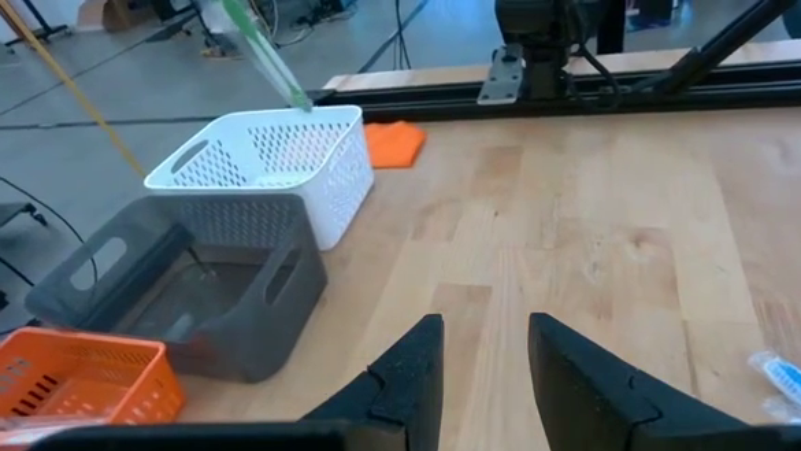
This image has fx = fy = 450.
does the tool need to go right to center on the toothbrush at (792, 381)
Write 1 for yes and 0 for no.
1
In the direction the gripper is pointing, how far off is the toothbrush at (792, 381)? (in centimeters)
Looks like 11.2 cm.
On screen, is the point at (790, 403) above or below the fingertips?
The point at (790, 403) appears below the fingertips in the photo.
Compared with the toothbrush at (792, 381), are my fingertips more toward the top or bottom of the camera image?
The fingertips are closer to the top edge than the toothbrush at (792, 381).
